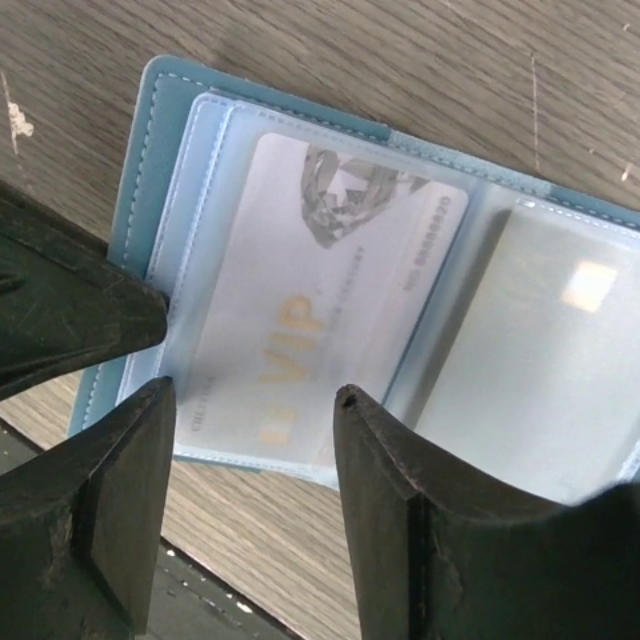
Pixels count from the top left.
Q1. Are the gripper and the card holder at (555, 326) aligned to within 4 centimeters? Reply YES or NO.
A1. NO.

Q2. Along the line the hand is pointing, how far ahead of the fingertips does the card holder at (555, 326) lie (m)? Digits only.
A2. 0.006

